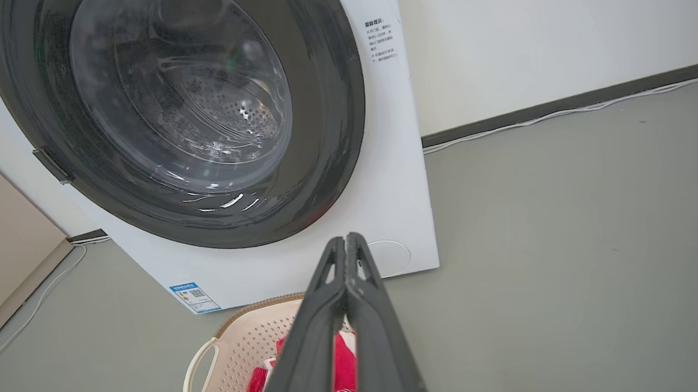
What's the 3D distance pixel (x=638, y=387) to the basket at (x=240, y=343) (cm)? 58.2
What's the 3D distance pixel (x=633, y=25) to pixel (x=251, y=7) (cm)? 91.5
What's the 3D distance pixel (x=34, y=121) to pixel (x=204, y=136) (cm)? 22.3
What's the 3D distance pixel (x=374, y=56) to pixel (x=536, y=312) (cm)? 47.0
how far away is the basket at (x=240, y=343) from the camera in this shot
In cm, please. 51.3
